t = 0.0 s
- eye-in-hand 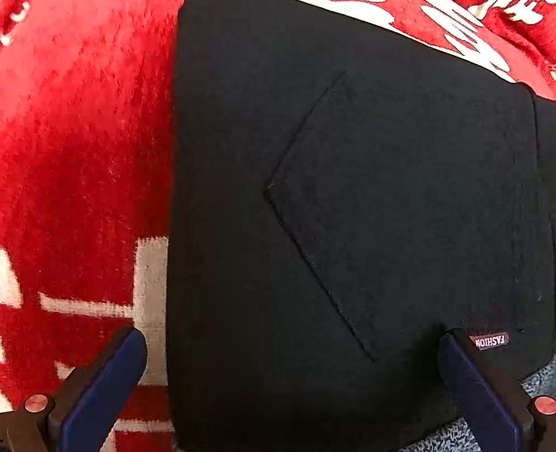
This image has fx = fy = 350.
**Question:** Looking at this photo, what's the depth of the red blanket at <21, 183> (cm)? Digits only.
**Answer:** 12.3

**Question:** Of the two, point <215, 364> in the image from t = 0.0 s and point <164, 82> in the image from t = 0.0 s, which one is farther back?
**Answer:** point <164, 82> in the image from t = 0.0 s

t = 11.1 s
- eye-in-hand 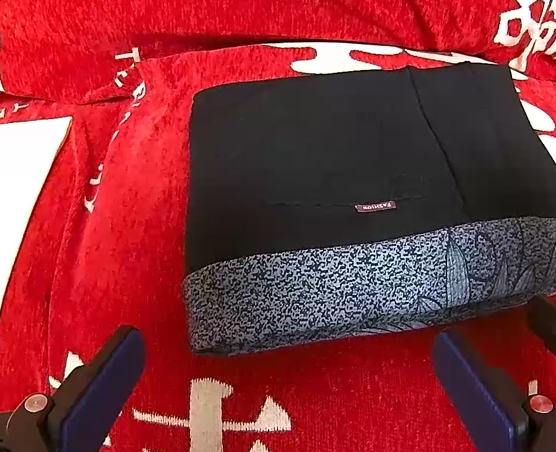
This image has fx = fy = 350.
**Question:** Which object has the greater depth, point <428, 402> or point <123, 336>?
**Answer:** point <428, 402>

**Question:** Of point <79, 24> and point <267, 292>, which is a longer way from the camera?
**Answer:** point <79, 24>

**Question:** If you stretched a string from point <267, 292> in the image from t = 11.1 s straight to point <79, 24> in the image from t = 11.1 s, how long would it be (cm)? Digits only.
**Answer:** 38.9

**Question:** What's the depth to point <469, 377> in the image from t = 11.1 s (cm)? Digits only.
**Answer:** 7.9

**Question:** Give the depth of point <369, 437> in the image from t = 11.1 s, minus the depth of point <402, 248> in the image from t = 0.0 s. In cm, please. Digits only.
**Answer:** 6.9

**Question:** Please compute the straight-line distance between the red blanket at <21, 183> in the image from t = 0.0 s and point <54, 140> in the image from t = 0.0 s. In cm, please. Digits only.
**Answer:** 2.5

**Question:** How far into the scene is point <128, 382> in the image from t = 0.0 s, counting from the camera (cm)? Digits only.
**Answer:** 9.5

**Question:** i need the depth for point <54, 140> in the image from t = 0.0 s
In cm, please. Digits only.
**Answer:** 13.3

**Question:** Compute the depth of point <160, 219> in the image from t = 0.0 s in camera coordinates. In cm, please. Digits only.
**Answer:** 13.4

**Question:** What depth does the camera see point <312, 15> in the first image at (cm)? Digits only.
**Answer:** 11.6

